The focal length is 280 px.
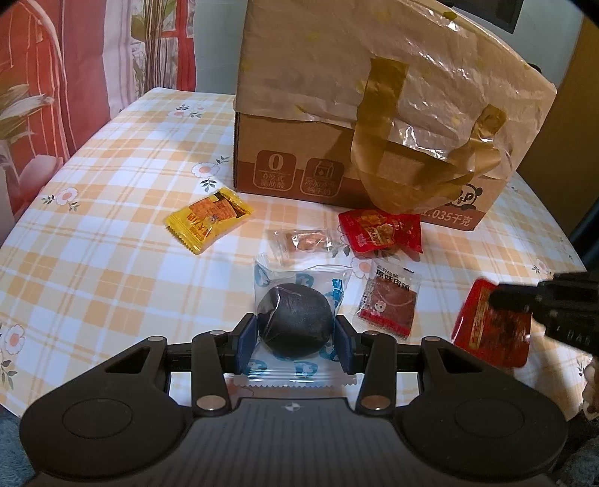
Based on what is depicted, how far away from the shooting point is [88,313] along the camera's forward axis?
16.2cm

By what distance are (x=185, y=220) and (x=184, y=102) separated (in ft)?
1.026

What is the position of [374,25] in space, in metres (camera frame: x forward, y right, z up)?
(0.139, 0.057, 0.159)

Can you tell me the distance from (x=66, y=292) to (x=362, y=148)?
26.5 cm

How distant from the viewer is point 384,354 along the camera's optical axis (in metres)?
0.084

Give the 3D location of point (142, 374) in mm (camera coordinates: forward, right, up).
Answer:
(65, -42, -33)

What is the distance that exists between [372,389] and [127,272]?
196 mm

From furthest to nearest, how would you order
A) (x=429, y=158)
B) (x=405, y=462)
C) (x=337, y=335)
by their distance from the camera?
(x=429, y=158) > (x=337, y=335) > (x=405, y=462)

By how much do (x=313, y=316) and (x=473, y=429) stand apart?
0.104 meters

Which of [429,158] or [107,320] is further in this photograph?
[429,158]

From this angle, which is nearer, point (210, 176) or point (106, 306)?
point (106, 306)

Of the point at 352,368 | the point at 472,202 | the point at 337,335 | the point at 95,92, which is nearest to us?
the point at 352,368

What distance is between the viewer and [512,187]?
1.448 ft

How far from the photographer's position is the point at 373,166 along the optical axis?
8.55 inches

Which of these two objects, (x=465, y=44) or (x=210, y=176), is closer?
(x=465, y=44)

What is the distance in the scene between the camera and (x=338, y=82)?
0.179m

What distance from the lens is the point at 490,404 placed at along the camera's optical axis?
0.050m

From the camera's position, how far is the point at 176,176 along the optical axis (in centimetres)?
27.0

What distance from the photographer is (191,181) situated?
269mm

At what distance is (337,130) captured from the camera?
0.698ft

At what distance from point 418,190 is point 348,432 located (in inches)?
9.20

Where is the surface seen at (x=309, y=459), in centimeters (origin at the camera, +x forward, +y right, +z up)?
(4.4, 0.3, -3.9)

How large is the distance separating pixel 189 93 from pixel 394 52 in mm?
416
